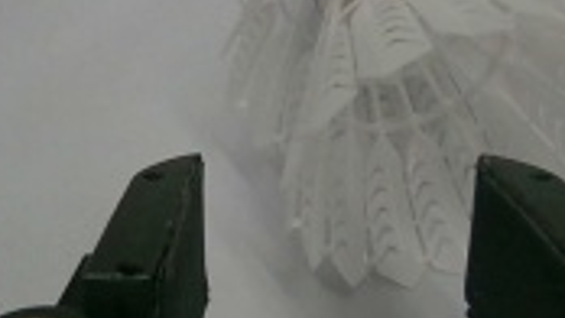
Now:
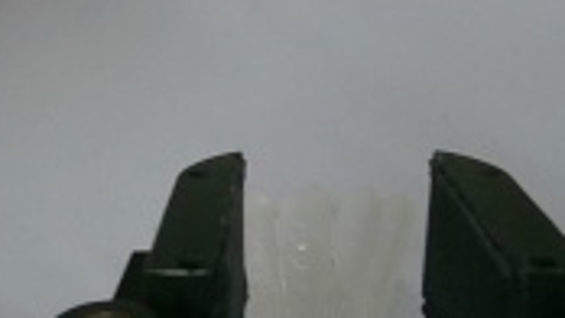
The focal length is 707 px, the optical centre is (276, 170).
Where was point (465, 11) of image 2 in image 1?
out of view
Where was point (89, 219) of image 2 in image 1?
out of view
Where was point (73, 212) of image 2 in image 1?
out of view
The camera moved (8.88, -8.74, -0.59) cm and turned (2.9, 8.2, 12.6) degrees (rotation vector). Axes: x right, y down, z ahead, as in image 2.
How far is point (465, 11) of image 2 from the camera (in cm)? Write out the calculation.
Same point in image 1: out of view, so can't triangulate
Estimated depth ~ 25.1 cm
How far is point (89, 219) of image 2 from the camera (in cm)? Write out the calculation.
Same point in image 1: out of view, so can't triangulate
Estimated depth ~ 20.9 cm
